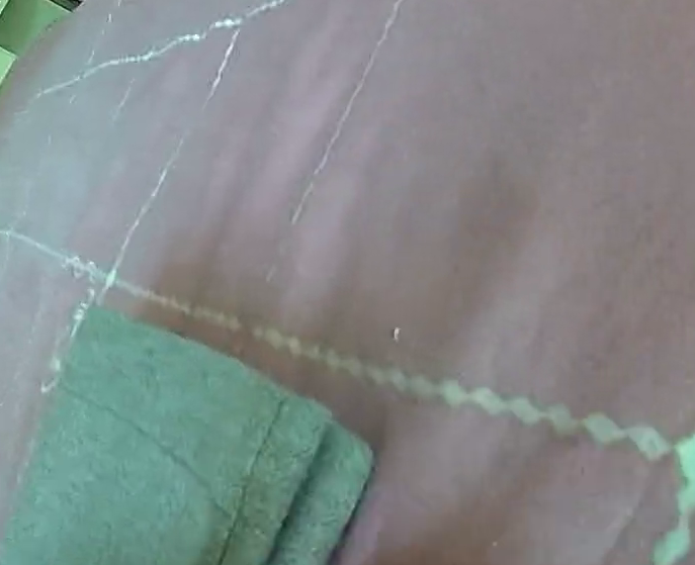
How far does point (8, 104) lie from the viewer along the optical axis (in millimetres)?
963

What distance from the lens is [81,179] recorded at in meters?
0.425

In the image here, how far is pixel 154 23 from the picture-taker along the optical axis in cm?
45.5

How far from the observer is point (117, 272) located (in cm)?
31.3

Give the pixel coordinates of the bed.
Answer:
[567,160]

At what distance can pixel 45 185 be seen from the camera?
50.6 centimetres

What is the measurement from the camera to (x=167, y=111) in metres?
0.353
